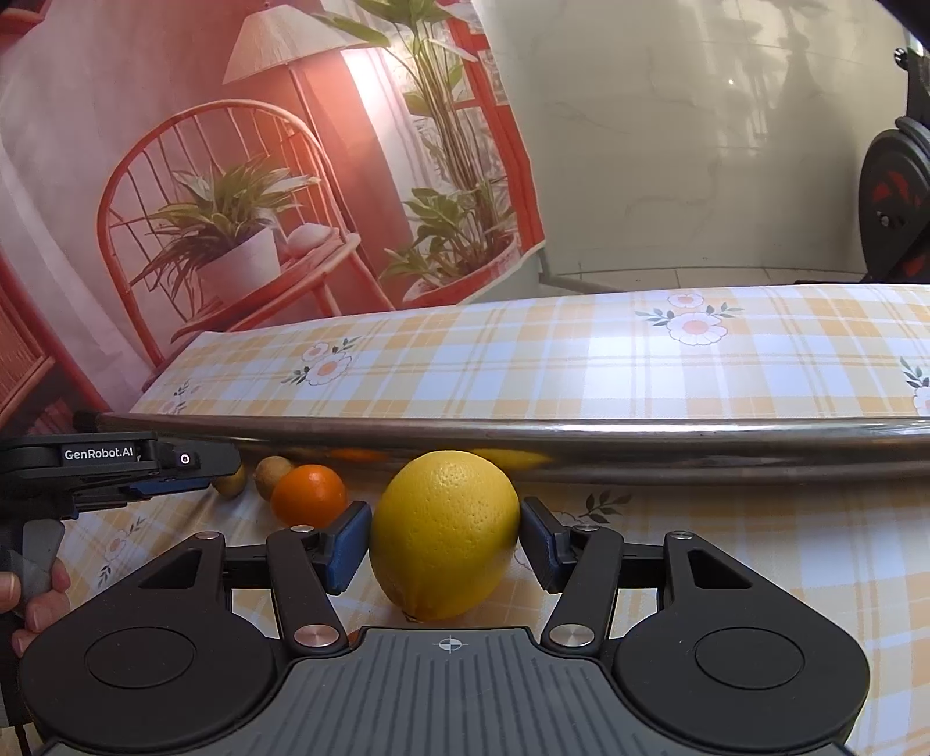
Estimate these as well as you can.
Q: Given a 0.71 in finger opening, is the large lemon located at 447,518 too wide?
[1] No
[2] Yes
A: [2]
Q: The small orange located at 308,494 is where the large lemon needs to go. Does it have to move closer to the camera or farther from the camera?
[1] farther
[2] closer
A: [1]
